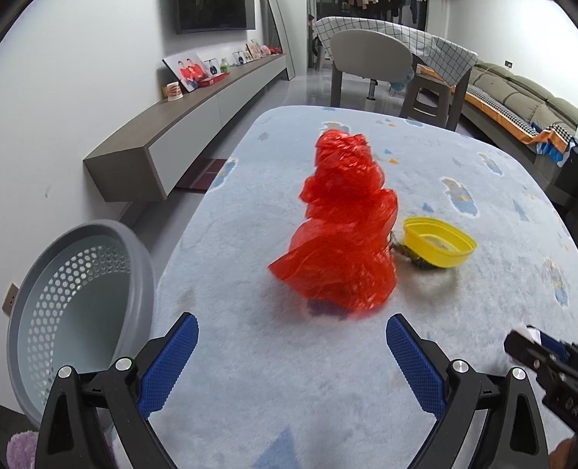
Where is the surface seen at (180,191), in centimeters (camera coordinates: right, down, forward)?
(-49.9, -20.4, 101.6)

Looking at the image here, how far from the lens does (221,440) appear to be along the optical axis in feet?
0.360

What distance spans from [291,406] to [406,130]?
507mm

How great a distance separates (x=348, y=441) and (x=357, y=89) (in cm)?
310.4

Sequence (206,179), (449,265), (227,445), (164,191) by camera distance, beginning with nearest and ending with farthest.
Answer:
(227,445), (449,265), (164,191), (206,179)

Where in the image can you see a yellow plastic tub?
(437, 240)

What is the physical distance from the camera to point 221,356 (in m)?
0.153

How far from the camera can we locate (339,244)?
161 mm

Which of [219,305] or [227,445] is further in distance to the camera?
[219,305]

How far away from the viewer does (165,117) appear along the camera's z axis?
2.285 feet

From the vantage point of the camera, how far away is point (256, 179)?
296 mm

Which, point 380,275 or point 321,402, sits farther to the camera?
point 380,275

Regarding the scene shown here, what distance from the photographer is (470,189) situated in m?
0.290

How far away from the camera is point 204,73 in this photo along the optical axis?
1.046 m

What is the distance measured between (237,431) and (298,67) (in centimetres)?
371.9

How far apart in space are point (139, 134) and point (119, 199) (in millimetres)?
245

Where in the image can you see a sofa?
[526, 109]

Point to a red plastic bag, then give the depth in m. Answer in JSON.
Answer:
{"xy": [345, 229], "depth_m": 0.162}

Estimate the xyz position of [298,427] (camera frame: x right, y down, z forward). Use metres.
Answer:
(0.005, 0.125, 0.118)

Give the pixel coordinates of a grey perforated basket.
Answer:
(74, 299)

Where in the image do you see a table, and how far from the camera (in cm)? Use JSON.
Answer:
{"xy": [240, 247], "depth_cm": 22.1}

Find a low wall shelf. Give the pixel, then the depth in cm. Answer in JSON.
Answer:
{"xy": [168, 144], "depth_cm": 64.8}

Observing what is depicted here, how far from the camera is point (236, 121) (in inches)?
61.68
